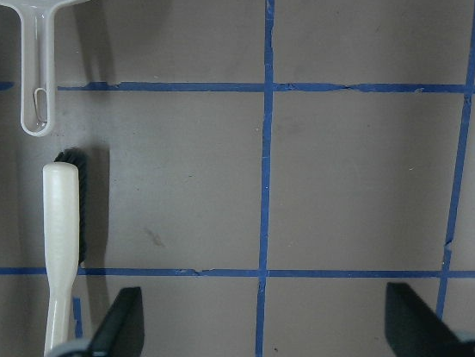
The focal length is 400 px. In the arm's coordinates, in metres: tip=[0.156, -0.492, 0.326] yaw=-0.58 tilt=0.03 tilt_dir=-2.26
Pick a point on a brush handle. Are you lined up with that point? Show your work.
Brush handle: pixel (60, 176)
Spot straight below the gripper: (242, 158)
Gap right in the picture ≈ -0.200 m
Gap up in the picture ≈ -0.004 m
Picture right, in the arm's axes = (cos(yaw), sin(yaw)) = (cos(-0.58), sin(-0.58)) = (0.836, -0.548)
Picture up, in the arm's axes = (-sin(yaw), cos(yaw)) = (0.548, 0.836)
Move = gap right × picture right + gap up × picture up = -0.200 × (0.836, -0.548) + (-0.004) × (0.548, 0.836) = (-0.169, 0.106) m
Goal = tip + move = (0.156, -0.492) + (-0.169, 0.106) = (-0.013, -0.386) m
Length of the move = √((-0.169)² + 0.106²) = 0.199 m
Lined up (within 0.02 m)? 0.199 ≥ 0.02, so no
